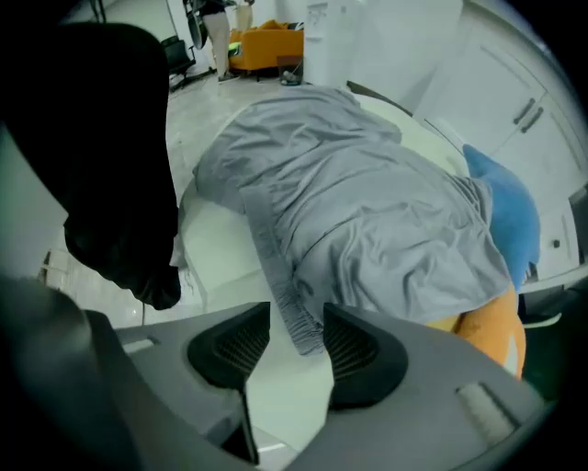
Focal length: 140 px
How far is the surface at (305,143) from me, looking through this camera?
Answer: Roughly 167mm.
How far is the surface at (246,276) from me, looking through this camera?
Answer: Roughly 168mm.
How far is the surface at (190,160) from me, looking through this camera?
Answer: Roughly 502mm.
